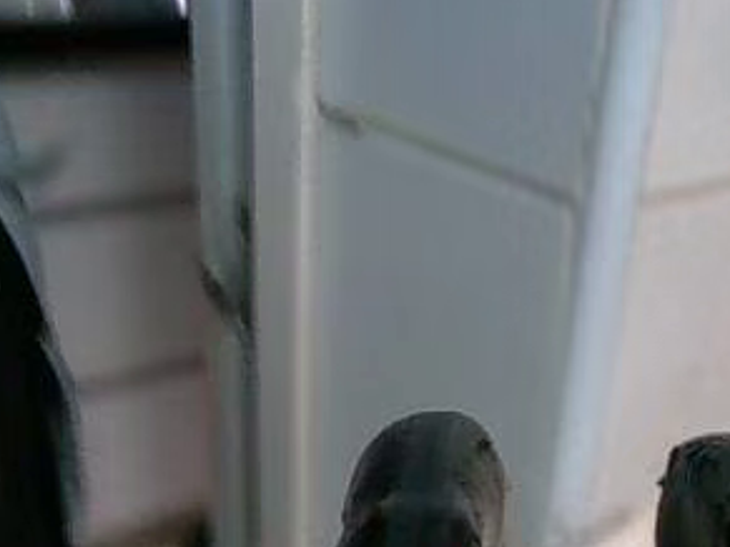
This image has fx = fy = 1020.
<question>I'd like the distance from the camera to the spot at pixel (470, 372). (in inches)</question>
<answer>13.5</answer>
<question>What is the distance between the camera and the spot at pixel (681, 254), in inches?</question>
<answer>11.4</answer>
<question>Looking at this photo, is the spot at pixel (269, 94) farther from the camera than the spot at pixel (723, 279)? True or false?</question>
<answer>True</answer>
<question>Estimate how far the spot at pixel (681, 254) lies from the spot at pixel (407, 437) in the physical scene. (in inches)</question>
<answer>8.5</answer>
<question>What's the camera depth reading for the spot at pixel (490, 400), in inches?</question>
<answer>13.3</answer>
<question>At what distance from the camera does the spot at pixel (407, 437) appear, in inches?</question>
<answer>3.6</answer>
